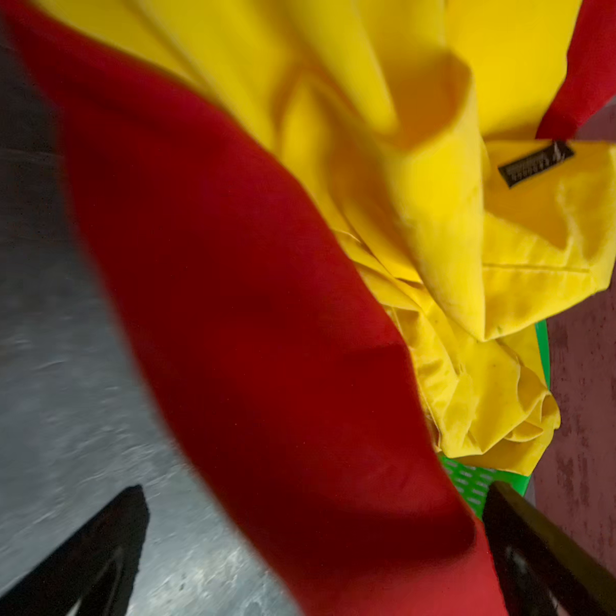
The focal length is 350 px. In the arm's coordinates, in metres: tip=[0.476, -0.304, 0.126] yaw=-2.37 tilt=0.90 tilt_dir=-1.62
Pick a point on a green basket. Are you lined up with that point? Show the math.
Green basket: pixel (470, 480)
Spot straight below the gripper: (162, 432)
Offset right in the picture ≈ 0.180 m
Offset up in the picture ≈ -0.046 m
Picture right, in the arm's axes = (cos(yaw), sin(yaw)) = (cos(-2.37), sin(-2.37)) = (-0.717, -0.697)
Picture up, in the arm's axes = (-sin(yaw), cos(yaw)) = (0.697, -0.717)
Move = offset right × picture right + offset up × picture up = 0.180 × (-0.717, -0.697) + (-0.046) × (0.697, -0.717) = (-0.161, -0.092) m
Target = tip + move = (0.476, -0.304) + (-0.161, -0.092) = (0.315, -0.396) m
Distance to move = √((-0.161)² + (-0.092)²) = 0.185 m
Lined up (within 0.02 m)? 0.185 ≥ 0.02, so no
